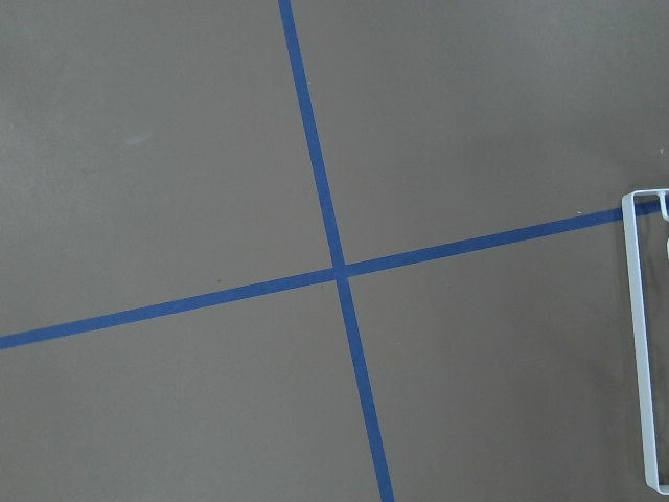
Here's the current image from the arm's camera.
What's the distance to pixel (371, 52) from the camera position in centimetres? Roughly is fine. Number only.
41
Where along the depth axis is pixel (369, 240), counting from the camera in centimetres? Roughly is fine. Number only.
40
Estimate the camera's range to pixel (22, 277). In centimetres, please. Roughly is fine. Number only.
40
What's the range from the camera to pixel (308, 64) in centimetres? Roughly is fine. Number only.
41
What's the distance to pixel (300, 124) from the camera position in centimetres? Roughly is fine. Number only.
41
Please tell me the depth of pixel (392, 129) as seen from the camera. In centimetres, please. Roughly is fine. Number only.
40
